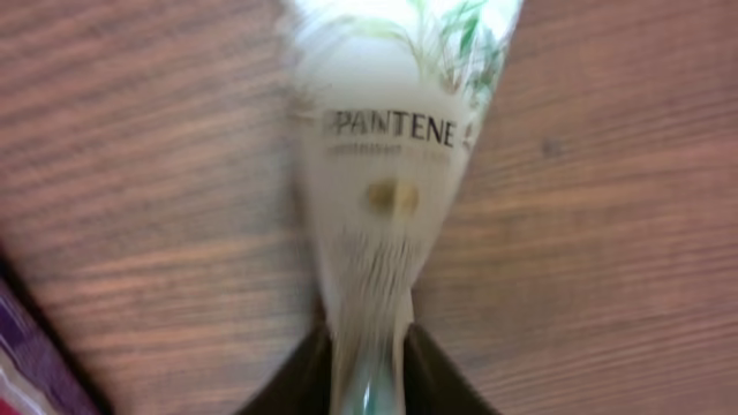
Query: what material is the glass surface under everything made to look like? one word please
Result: wood
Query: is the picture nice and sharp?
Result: no, it's pretty blurry, with bright glare near the top.
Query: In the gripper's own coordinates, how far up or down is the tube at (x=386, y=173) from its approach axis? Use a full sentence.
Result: Looking through the wrist camera, the vertical separation between the gripper's forward line and the tube at (x=386, y=173) is 30 mm up.
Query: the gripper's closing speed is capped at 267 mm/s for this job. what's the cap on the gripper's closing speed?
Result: 267 mm/s
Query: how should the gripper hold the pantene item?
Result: grip it gently so it doesn't get squeezed too hard and leak.
